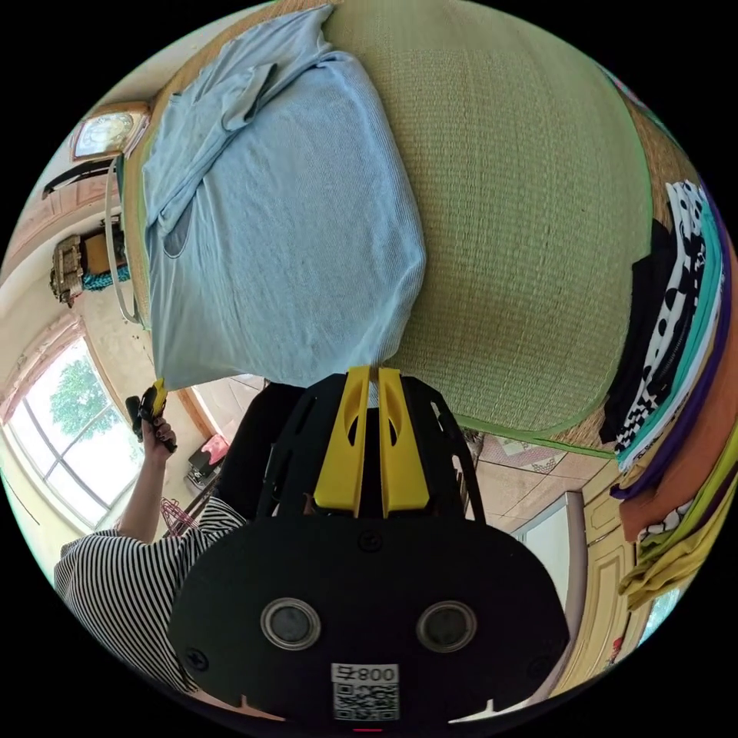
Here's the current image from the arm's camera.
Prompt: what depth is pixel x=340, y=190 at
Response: about 7.0 in

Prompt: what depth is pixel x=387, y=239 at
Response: about 7.6 in

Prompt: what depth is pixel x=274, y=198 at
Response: about 8.1 in

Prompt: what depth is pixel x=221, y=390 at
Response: about 72.7 in

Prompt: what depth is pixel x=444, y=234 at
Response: about 6.8 in

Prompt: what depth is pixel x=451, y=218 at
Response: about 6.3 in

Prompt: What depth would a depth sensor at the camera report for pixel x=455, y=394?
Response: about 10.1 in

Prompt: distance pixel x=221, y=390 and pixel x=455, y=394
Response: about 89.4 in

